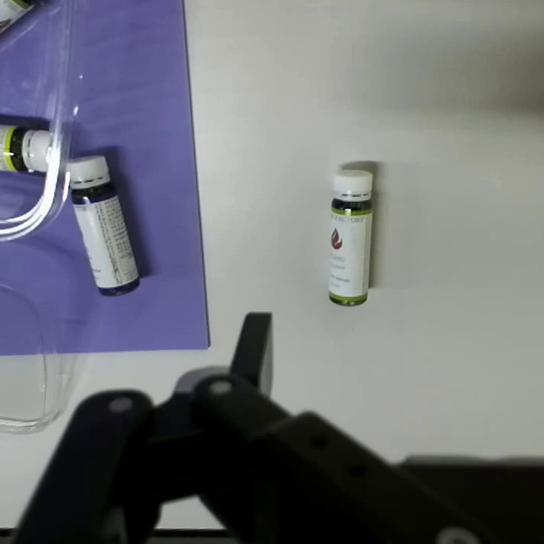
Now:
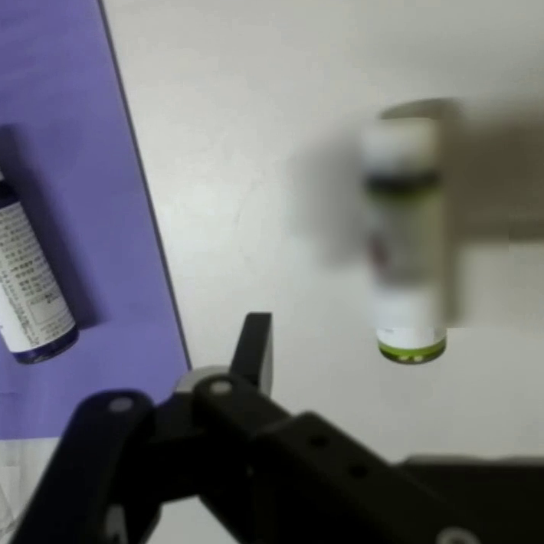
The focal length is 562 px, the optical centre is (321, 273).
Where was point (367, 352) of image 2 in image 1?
[321, 296]
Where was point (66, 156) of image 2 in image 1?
[149, 168]
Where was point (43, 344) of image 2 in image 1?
[123, 284]
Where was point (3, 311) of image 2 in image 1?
[103, 261]
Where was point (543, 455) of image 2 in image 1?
[417, 368]
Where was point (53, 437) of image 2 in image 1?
[101, 353]
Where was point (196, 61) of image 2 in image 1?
[240, 123]
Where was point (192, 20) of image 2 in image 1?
[241, 101]
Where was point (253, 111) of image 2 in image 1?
[270, 154]
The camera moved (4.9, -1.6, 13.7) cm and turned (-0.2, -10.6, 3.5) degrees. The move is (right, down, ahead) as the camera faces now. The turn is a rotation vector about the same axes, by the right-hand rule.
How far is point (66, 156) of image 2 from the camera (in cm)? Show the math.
In image 1: (149, 168)
Lens distortion: small
Without the rotation = (149, 168) rotated by (0.2, 10.6, -3.5) degrees = (252, 177)
Parallax in x = 252 - 66 = 186 px
Pixels from centre = 252 - 321 = -69 px
Depth = (focal length * move right - pixels from centre * move ahead) / parallax = (562 * 4.9 - (-69) * 13.7) / 186 = (2753.8 - (-945.3)) / 186 = 3699.1 / 186 = 19.9 cm
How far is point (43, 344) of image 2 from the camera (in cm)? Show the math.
In image 1: (123, 284)
Lens distortion: small
Without the rotation = (123, 284) rotated by (0.2, 10.6, -3.5) degrees = (235, 290)
Parallax in x = 235 - 43 = 192 px
Pixels from centre = 235 - 321 = -86 px
Depth = (focal length * move right - pixels from centre * move ahead) / parallax = (562 * 4.9 - (-86) * 13.7) / 192 = (2753.8 - (-1178.2)) / 192 = 3932 / 192 = 20.5 cm
